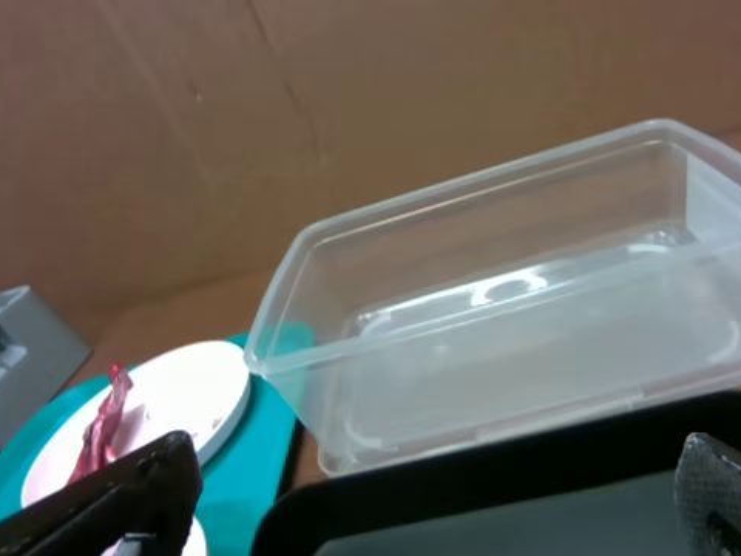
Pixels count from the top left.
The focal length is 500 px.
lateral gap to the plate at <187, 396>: left 22.7 cm
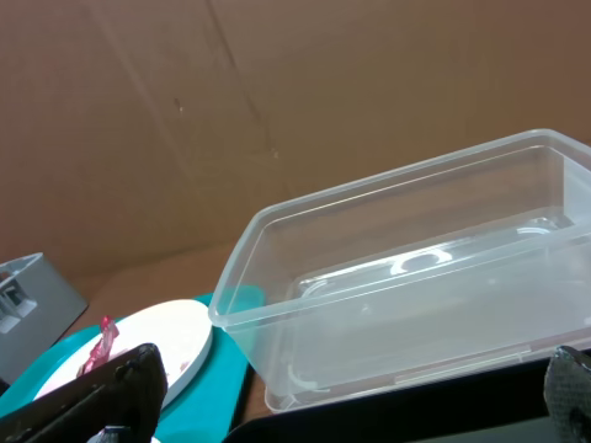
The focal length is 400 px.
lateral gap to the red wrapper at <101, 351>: left 27.4 cm
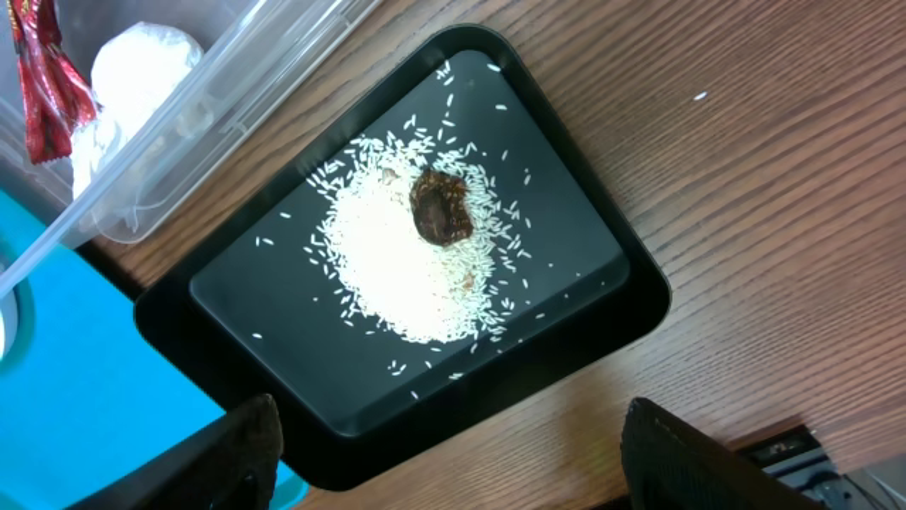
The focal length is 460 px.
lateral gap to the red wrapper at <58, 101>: left 20.1 cm
